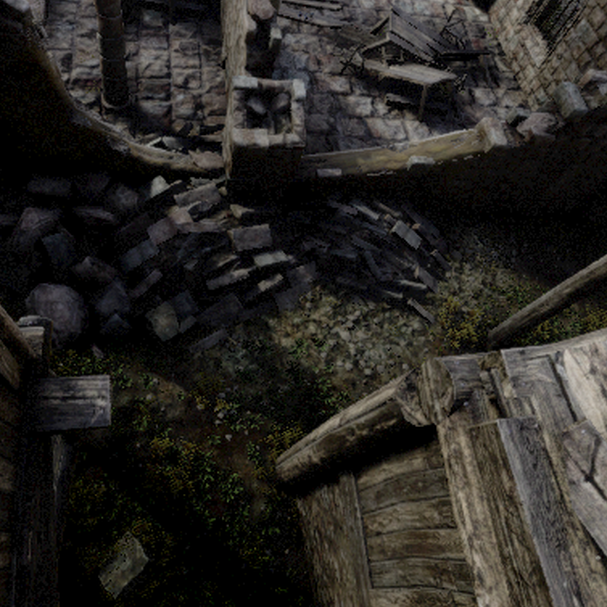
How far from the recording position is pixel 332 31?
15.6 metres

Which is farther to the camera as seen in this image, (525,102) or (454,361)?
(525,102)

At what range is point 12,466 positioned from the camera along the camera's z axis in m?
3.93

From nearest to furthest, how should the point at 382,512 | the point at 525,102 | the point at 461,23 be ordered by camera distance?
the point at 382,512, the point at 525,102, the point at 461,23

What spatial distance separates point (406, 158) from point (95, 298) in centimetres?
731

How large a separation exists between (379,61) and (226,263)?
352 inches

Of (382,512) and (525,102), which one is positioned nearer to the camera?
(382,512)

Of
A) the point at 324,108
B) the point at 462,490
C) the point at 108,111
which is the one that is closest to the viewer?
the point at 462,490

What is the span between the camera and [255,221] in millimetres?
10749

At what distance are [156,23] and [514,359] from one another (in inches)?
558

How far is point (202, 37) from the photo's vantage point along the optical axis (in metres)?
14.1

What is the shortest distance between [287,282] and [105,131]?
4.64 m

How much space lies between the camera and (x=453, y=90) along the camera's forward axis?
1470 centimetres

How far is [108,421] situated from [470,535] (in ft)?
10.1

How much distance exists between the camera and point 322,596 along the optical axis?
7653 mm

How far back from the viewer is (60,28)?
13.1 m

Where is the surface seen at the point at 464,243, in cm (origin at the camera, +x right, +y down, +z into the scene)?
(400, -154, 1299)

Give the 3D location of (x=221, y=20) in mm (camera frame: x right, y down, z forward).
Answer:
(-2351, -8073, 14031)

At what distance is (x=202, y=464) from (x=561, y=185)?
10.7 meters

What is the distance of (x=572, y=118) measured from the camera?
1062 centimetres

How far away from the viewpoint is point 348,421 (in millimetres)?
5843

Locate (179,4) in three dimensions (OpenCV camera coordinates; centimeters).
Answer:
(-358, -863, 1412)

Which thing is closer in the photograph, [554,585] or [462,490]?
[554,585]
